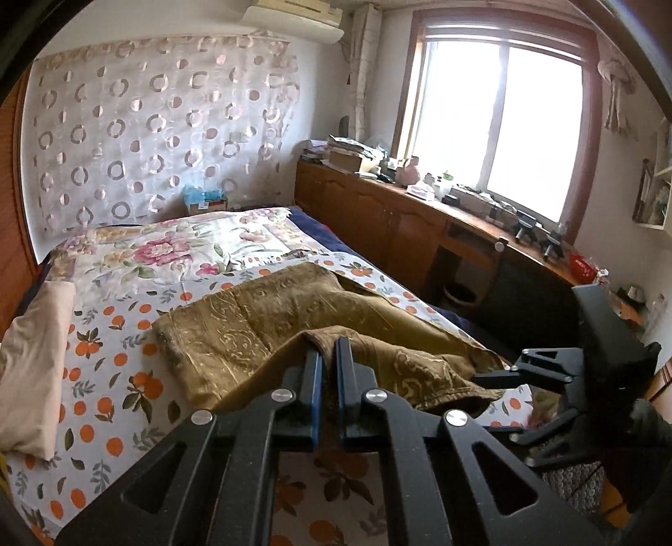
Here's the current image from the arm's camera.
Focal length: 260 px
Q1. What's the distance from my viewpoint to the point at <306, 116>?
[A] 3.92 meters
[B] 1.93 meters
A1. B

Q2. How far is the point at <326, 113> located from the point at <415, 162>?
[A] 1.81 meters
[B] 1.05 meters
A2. B

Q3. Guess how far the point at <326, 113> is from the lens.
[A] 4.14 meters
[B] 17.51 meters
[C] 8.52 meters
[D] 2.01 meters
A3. D

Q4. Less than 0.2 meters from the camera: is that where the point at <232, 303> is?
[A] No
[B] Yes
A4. A

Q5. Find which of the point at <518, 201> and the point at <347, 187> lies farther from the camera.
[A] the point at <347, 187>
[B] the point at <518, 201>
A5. A

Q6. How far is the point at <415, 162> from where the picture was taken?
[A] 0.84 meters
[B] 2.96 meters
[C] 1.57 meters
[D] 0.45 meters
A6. C

